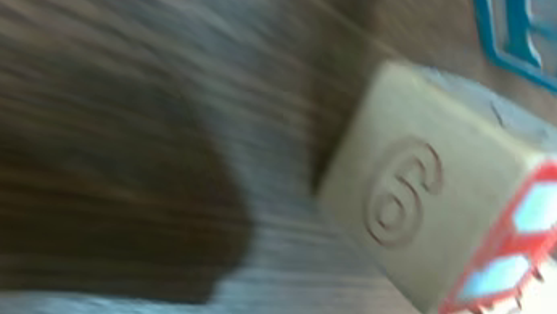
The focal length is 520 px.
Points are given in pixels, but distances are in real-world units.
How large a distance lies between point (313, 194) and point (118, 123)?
41mm

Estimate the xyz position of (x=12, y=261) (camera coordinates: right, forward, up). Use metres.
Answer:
(-0.035, 0.067, -0.014)

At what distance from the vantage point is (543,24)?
78 mm

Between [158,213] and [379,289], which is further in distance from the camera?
[379,289]

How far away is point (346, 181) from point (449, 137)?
21 mm

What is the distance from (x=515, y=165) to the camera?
0.07 m

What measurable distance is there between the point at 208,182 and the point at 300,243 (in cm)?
3.0

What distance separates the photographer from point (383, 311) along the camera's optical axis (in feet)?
0.47

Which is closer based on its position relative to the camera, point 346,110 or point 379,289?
point 346,110

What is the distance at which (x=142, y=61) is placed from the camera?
6.2 cm

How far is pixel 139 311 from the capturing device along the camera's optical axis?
86 millimetres

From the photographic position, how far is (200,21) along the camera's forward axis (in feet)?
0.21

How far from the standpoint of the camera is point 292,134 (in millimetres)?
83

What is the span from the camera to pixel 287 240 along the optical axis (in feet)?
0.32

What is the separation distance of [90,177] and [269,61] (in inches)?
1.11

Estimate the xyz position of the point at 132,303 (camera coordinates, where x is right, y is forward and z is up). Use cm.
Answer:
(-2.4, 8.4, -2.4)

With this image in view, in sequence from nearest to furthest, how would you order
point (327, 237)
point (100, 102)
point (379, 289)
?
point (100, 102) < point (327, 237) < point (379, 289)

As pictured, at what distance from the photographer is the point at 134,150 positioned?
0.07 metres

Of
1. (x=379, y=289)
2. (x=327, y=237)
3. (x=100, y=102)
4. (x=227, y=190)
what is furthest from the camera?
(x=379, y=289)

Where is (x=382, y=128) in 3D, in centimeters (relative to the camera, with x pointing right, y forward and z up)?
(1.6, 8.3, 0.5)
